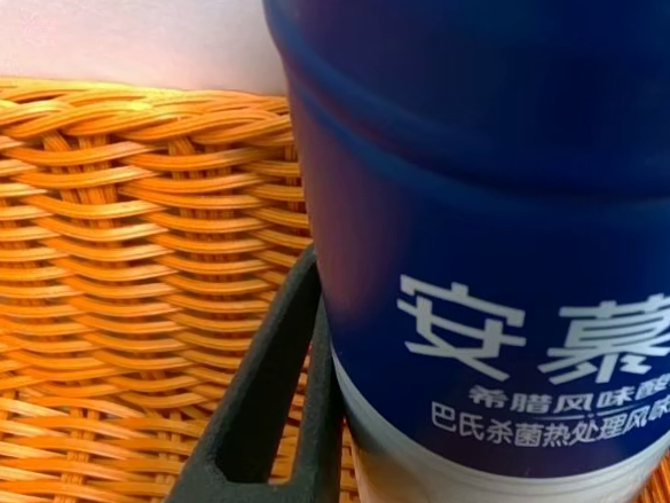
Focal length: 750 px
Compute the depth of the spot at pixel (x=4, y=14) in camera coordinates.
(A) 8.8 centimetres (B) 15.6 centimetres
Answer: (B)
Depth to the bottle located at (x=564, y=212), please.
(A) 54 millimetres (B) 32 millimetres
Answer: (A)
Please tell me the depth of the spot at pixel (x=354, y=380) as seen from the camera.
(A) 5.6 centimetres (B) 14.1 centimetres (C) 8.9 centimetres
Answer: (C)
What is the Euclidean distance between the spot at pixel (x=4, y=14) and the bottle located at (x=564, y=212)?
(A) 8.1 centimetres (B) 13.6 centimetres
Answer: (B)
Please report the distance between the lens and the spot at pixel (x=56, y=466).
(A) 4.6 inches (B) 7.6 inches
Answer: (B)
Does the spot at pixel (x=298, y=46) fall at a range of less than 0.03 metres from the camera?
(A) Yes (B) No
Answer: (B)
